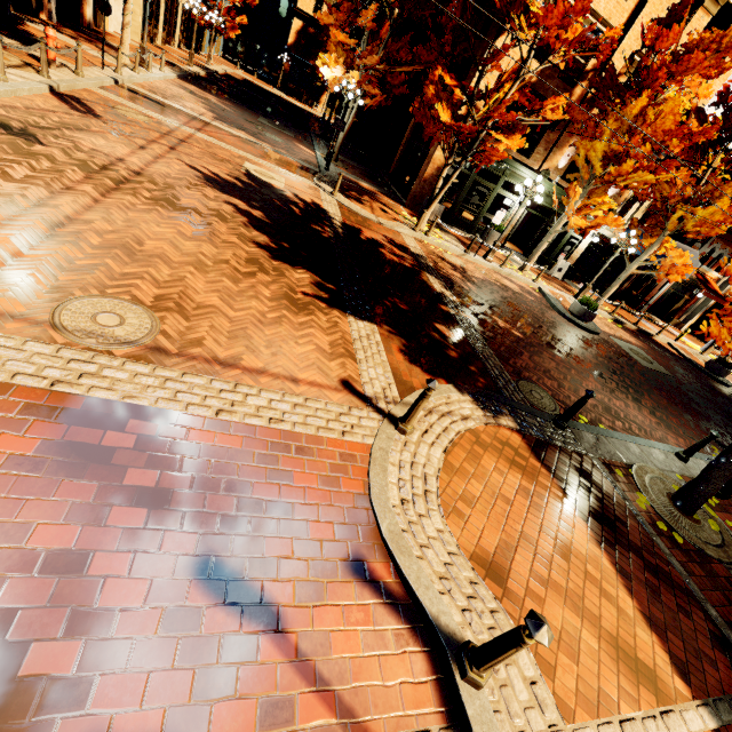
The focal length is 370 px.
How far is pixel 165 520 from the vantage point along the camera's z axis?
9.44 feet

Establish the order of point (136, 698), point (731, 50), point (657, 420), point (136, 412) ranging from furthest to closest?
point (731, 50) > point (657, 420) > point (136, 412) > point (136, 698)

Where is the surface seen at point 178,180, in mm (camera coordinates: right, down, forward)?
(-4371, -4344, 8555)

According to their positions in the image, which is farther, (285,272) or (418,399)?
(285,272)

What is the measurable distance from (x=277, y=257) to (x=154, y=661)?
668cm

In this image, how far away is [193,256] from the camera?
617 cm

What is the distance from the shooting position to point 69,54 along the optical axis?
1306cm

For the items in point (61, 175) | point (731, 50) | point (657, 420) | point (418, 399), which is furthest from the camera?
point (731, 50)

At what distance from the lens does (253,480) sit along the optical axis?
346cm

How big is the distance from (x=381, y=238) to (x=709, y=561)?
426 inches

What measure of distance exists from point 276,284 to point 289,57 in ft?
168

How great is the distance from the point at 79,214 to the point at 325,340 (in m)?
4.28

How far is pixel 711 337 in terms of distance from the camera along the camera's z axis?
4723 mm

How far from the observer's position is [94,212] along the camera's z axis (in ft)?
19.5

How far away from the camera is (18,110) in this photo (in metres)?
7.77

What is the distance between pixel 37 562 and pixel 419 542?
2995 mm

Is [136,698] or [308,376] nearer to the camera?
[136,698]

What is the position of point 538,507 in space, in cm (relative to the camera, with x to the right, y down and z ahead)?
(225, 185, 479)

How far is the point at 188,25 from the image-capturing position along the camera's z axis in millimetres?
33375

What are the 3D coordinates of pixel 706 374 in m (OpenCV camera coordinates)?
(16.91, 0.43, 18.19)

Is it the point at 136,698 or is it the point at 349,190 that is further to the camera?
the point at 349,190

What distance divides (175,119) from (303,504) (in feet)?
48.7

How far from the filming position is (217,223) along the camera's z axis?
7602mm
